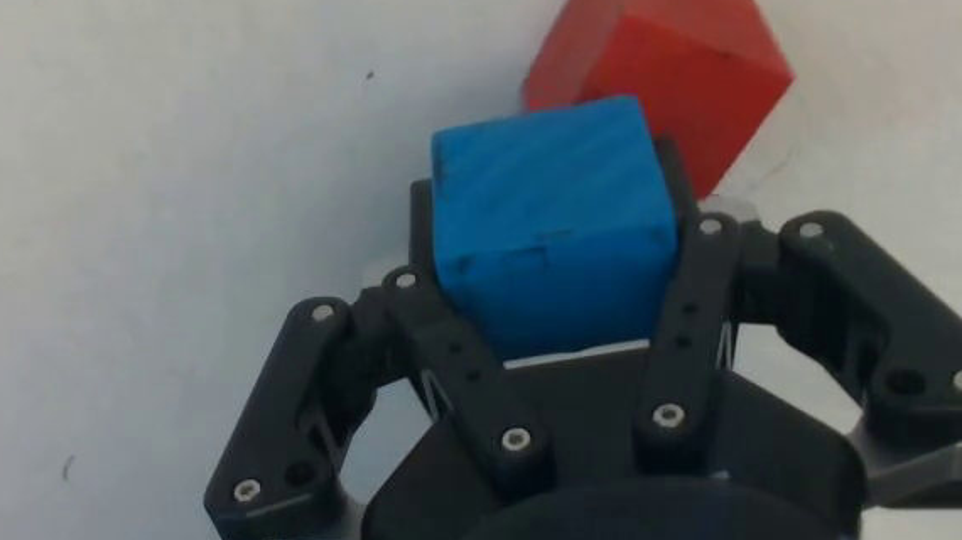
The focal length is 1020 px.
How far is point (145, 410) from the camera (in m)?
0.41
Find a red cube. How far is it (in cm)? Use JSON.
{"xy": [662, 53], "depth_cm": 25.2}
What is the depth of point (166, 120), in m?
0.32
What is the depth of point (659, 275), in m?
0.20
